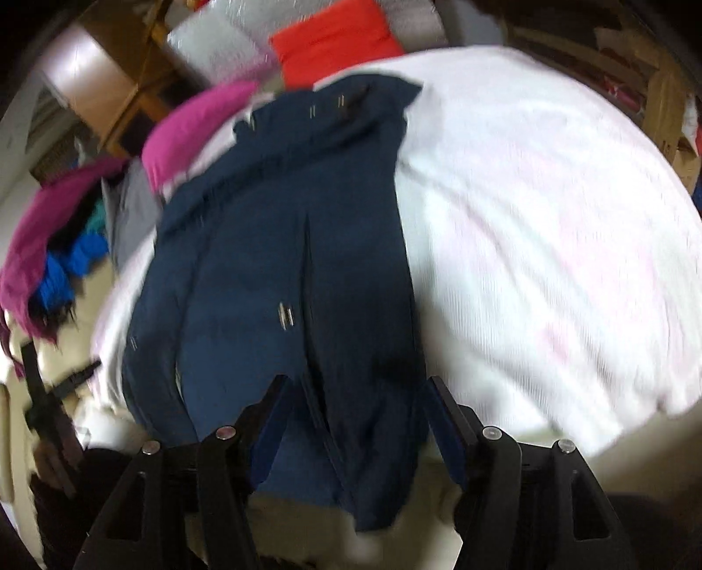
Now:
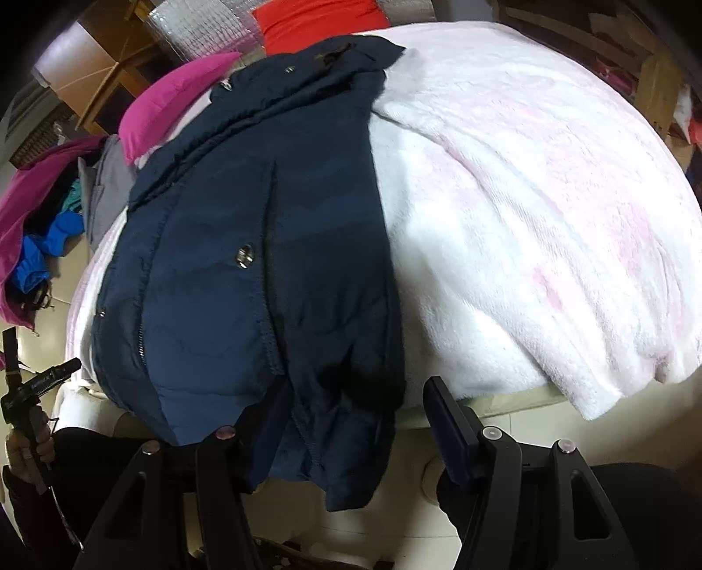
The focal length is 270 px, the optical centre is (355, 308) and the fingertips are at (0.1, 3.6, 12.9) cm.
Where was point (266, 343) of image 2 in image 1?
[306, 394]
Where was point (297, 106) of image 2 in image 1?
[323, 154]
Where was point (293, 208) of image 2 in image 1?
[327, 266]
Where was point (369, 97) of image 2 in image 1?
[392, 148]
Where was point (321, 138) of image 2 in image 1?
[351, 195]
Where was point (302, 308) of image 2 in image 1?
[340, 366]
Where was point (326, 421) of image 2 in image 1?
[359, 460]
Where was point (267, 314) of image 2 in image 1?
[308, 371]
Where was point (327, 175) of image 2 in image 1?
[359, 237]
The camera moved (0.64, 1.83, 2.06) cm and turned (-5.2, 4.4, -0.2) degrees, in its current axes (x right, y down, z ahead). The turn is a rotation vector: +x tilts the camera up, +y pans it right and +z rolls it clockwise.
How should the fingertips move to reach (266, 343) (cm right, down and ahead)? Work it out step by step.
In image 1: (306, 394)
Lens distortion: too large to triangulate
Depth by eye ≈ 14.0 cm
Right of the camera ≈ -4.8 cm
Down from the camera ≈ 1.9 cm
From the fingertips = (right, down, depth) - fingertips = (-4.8, 1.9, 14.0) - (0.1, 3.6, 12.9) = (-4.9, -1.7, 1.1) cm
If I closed now, would that point be between the fingertips? no
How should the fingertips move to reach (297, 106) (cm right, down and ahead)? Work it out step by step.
In image 1: (323, 154)
Lens distortion: too large to triangulate
Depth by eye ≈ 20.5 cm
Right of the camera ≈ -5.7 cm
Down from the camera ≈ -19.9 cm
From the fingertips = (right, down, depth) - fingertips = (-5.7, -19.9, 20.5) - (0.1, 3.6, 12.9) = (-5.8, -23.5, 7.6) cm
If I closed now, would that point be between the fingertips? no
